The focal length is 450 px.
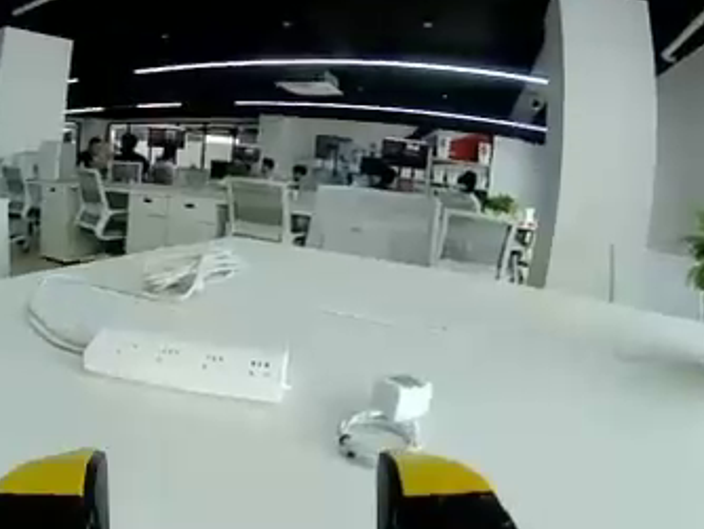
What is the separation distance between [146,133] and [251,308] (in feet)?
16.35

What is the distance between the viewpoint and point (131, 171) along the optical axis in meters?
4.23

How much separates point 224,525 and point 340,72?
550.5 cm

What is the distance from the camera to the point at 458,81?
5023 millimetres

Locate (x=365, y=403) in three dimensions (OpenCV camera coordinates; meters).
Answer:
(0.017, 0.135, 0.424)

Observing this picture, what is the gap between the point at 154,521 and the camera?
0.711 ft

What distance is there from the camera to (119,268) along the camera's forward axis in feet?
2.60

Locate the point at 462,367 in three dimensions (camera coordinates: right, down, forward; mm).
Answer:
(147, 130, 553)

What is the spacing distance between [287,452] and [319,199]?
52.72 inches

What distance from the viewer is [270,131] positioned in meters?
5.13

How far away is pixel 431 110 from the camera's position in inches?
204.27

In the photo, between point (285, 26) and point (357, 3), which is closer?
point (357, 3)

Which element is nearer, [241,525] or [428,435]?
[241,525]

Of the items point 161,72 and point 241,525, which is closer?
point 241,525

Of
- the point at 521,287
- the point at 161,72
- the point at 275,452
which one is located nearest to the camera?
the point at 275,452

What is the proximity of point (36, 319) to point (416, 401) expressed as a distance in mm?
474

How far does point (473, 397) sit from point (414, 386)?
0.11 m

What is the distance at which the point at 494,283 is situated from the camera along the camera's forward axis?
3.794 ft

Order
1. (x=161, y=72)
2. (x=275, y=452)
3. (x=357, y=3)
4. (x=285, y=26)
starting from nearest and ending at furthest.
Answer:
(x=275, y=452)
(x=357, y=3)
(x=285, y=26)
(x=161, y=72)

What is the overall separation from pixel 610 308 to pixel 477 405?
31.52 inches

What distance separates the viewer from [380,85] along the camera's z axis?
5138mm

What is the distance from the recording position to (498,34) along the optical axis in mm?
3769

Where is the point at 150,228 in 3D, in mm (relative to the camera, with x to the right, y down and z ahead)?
(-1505, -278, 3103)
